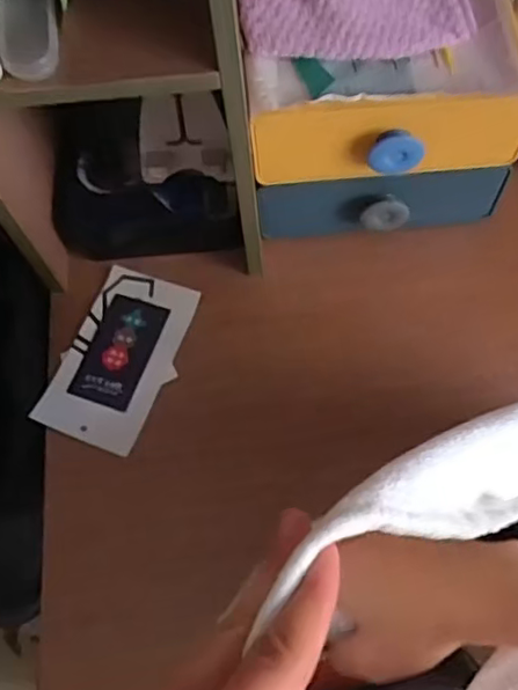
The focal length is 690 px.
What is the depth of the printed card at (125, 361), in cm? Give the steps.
Opposite edges: (165, 280), (78, 440)
Physical span ≈ 14.1 cm
Span in pixels = √((165 − 78)² + (440 − 280)²) = 182 px
Depth = focal length × physical span ÷ span in pixels = 690 × 14.1 ÷ 182 = 53.5 cm
